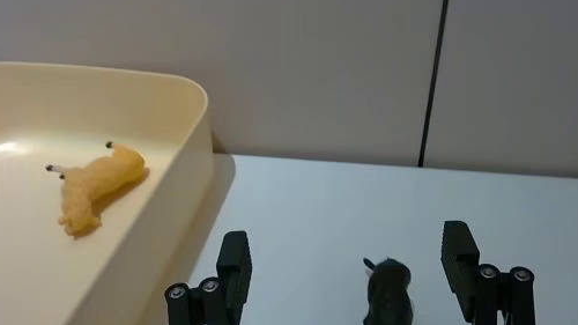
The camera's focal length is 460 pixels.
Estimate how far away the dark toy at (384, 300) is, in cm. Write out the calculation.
Real size ≈ 2.4 cm
Opposite edges: (368, 300), (410, 300)
Apparent size = 410 − 368 = 42 px
Depth = focal length × real size ÷ apparent size = 460 × 2.4 ÷ 42 = 26.3 cm
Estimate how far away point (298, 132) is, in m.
0.42
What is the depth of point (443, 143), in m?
0.41
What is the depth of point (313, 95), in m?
0.39
